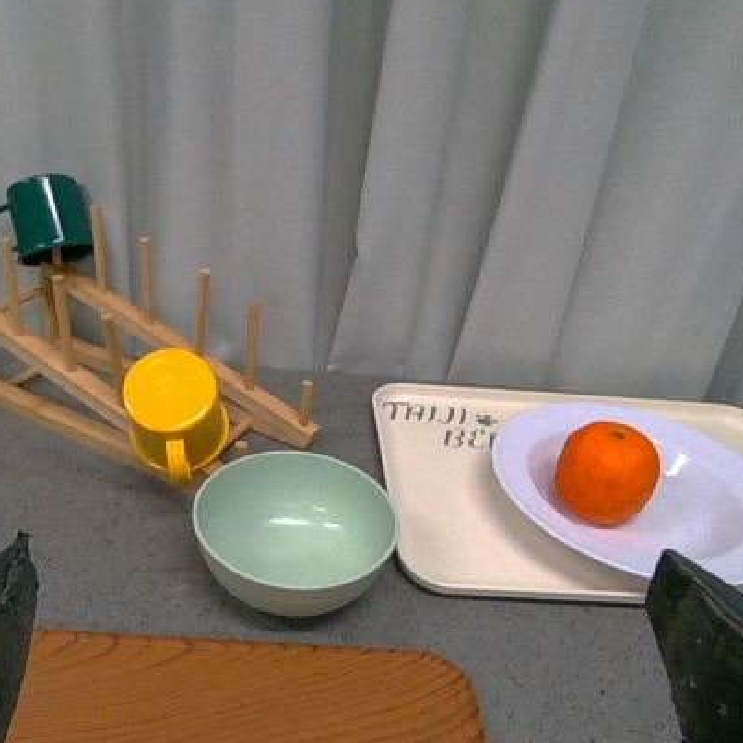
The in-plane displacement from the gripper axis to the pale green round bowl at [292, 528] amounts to 0.8 cm right and 26.4 cm down.
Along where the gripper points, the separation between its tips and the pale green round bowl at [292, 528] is 35.7 cm.
